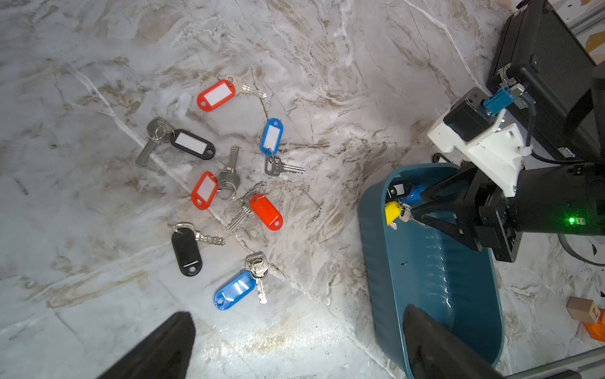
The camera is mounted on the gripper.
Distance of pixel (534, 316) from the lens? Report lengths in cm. 40.5 centimeters
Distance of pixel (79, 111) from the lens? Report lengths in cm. 21.7 centimeters
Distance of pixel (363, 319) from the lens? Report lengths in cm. 28.6 centimeters
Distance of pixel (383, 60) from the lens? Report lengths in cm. 37.0 centimeters
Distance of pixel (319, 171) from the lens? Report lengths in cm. 29.8 centimeters
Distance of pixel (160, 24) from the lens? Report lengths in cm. 25.7 centimeters
